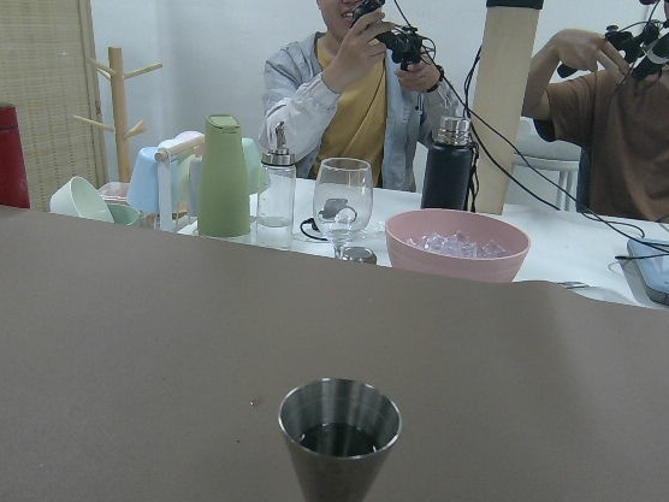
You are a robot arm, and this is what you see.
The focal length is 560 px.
Operator: Taking depth into account, what's the distance between point [609, 497] and point [191, 394]? Give it in inches. Digits only.
Robot: 11.0
Operator: Please report the distance between the lens and point [609, 497]. Give it in inches. Digits only.
Robot: 13.2
Operator: I'm trying to tell which is farther from the camera, point [563, 282] or point [191, 394].
Robot: point [563, 282]
Operator: Does the camera see point [522, 468] at a greater distance than point [33, 4]?
Robot: No.
Operator: Give the depth of point [303, 89] relative to the camera. Give it in inches. Digits only.
Robot: 51.1
